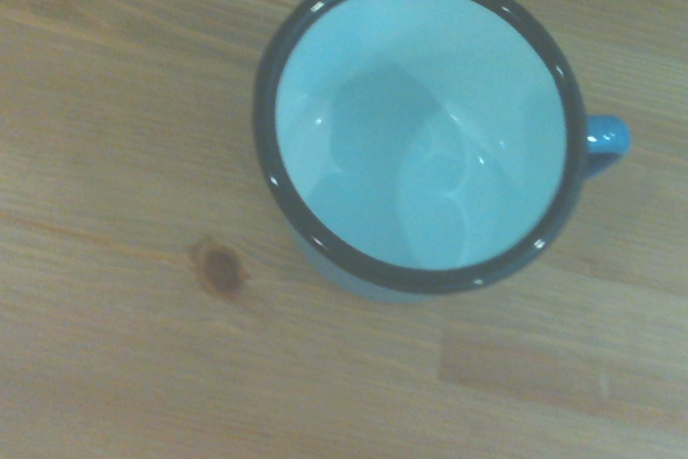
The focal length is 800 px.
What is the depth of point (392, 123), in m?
0.283
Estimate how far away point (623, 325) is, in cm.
28.8
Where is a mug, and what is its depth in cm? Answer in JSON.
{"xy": [429, 144], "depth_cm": 28.4}
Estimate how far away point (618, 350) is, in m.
0.286
